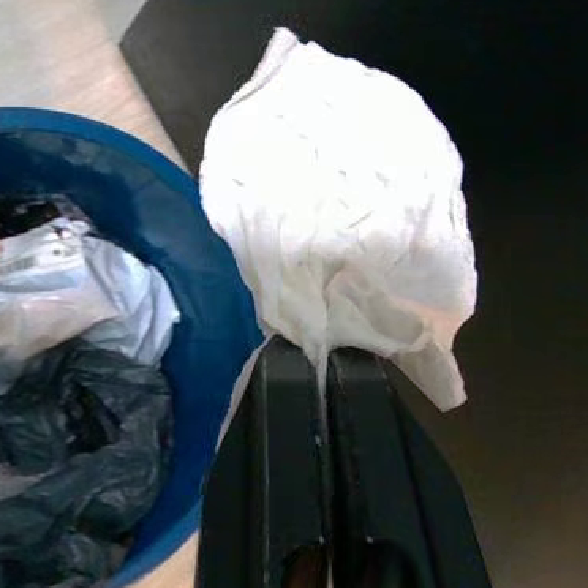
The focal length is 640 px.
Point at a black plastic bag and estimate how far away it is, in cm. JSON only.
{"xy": [54, 479], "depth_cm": 43.6}
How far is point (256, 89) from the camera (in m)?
0.13
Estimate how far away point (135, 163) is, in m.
0.42
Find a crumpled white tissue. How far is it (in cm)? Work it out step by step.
Pixel: (342, 212)
Opposite edges: (202, 204), (470, 229)
Apparent size = √((470 - 202)² + (229 - 204)²) = 269 px
Physical size ≈ 5.0 cm
Distance = focal length · physical size / apparent size = 640 · 5.0 / 269 = 11.9 cm
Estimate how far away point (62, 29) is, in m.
0.68
